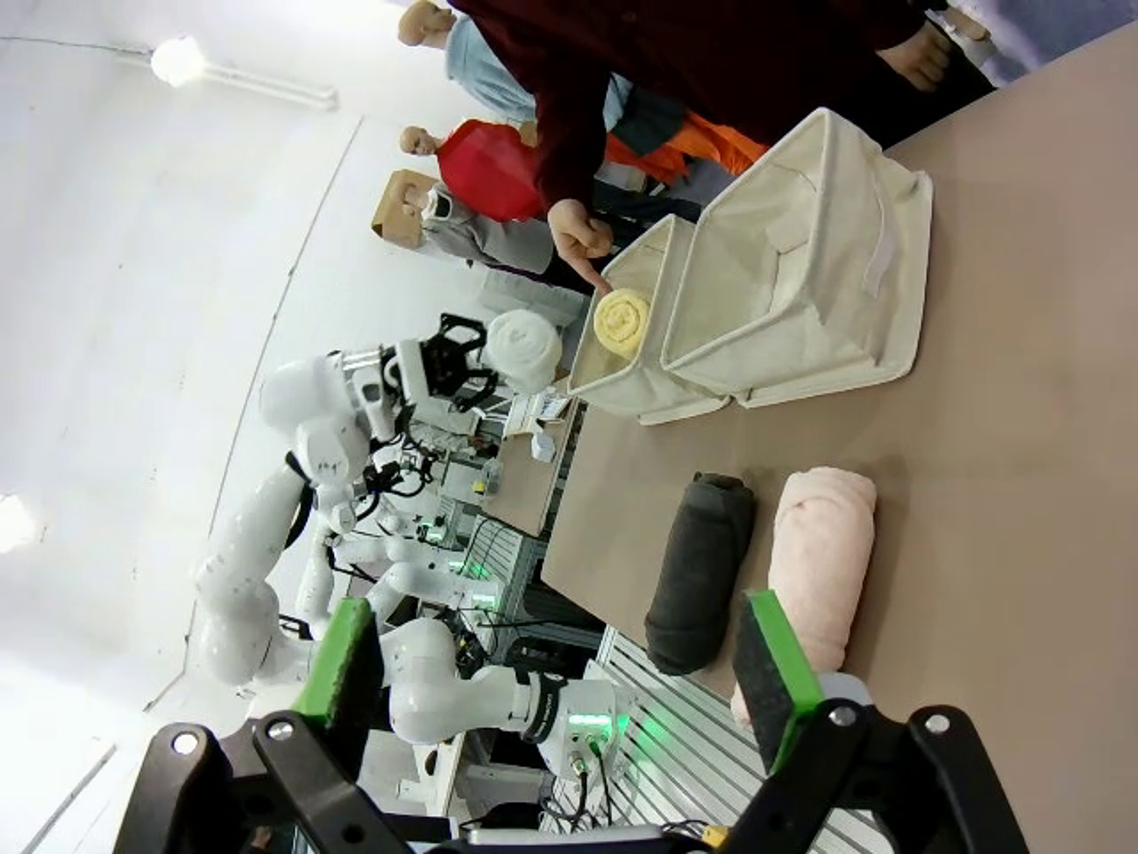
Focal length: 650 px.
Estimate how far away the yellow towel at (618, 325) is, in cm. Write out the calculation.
Physical span ≈ 7.8 cm
Opposite edges: (611, 350), (630, 291)
Apparent span = √((630 − 611)² + (350 − 291)²) = 62 px
Depth = focal length × physical span / apparent span = 650 × 7.8 / 62 = 81.8 cm
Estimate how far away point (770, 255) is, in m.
0.753
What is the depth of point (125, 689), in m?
3.585
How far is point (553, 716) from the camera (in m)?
1.054
